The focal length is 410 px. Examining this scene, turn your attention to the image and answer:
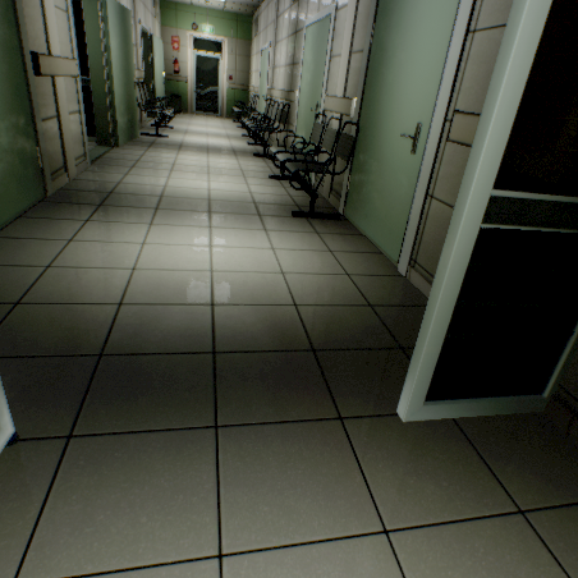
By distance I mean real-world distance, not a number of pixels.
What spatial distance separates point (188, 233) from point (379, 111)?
2030 mm

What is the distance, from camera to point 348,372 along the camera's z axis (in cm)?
195

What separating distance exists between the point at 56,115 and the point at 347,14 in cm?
328

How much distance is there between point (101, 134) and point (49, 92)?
274cm

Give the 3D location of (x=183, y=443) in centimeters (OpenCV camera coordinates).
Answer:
(-38, 56, 148)

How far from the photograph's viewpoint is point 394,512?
1280 millimetres

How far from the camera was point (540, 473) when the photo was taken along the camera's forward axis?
147 cm

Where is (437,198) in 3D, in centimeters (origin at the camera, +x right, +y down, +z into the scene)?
(103, -61, 278)

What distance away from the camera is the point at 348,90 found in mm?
4664

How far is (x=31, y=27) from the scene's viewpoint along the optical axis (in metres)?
3.79

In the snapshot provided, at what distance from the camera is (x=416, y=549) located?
1.17 meters

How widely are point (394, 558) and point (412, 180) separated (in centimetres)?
261

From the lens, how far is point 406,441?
1567mm

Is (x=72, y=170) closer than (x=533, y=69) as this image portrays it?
No

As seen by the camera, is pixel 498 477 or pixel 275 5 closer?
pixel 498 477

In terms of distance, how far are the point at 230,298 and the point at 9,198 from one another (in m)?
2.07

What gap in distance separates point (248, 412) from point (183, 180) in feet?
14.2

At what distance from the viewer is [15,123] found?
11.3ft

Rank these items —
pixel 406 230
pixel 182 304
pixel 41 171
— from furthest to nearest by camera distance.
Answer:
pixel 41 171
pixel 406 230
pixel 182 304

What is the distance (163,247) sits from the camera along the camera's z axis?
3203mm

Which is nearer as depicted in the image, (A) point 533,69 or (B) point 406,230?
(A) point 533,69

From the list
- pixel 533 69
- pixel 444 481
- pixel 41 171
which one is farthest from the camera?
pixel 41 171

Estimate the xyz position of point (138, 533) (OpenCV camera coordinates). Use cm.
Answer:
(-43, 70, 116)
